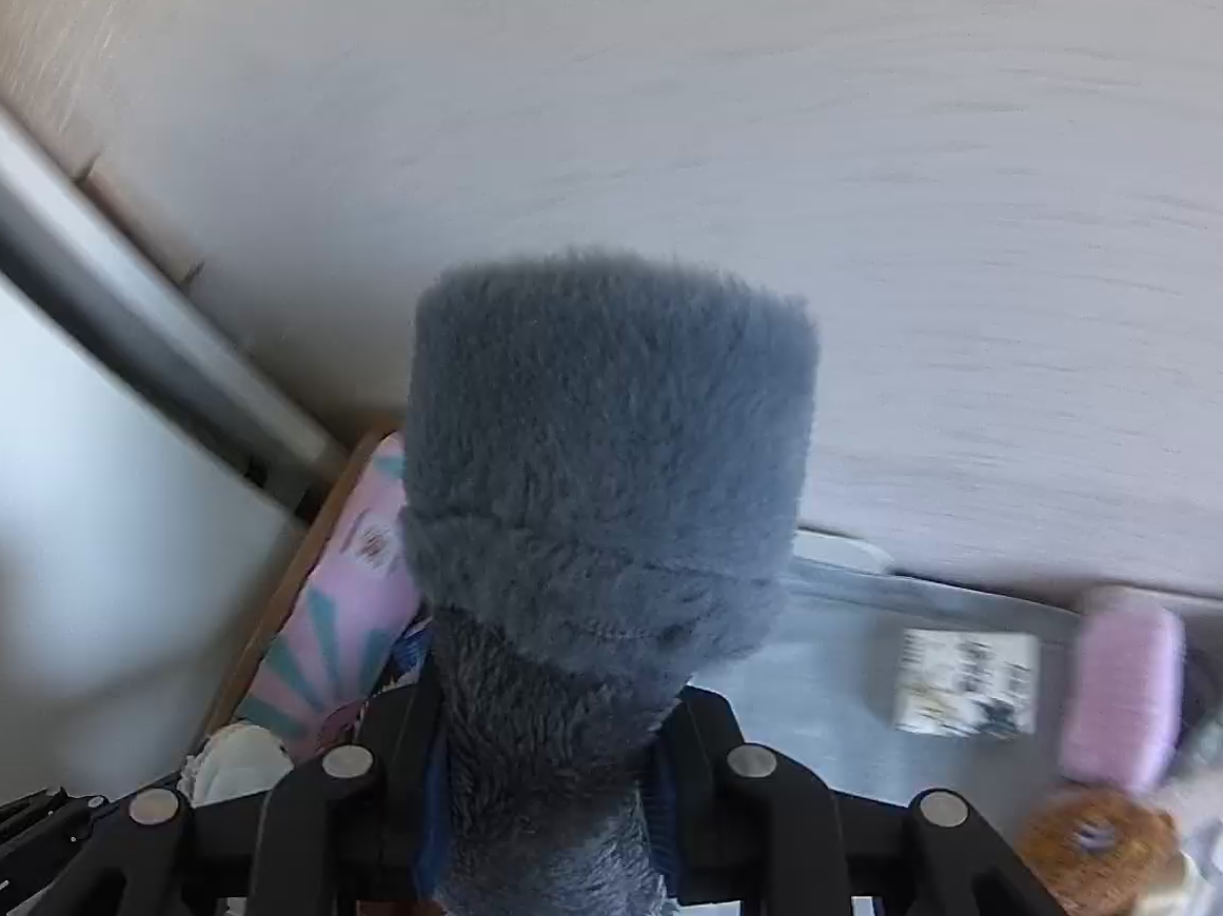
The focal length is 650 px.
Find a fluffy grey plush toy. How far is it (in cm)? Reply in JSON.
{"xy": [605, 514], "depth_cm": 7.5}
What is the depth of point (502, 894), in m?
0.08
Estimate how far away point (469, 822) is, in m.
0.09
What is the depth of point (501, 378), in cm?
7.7
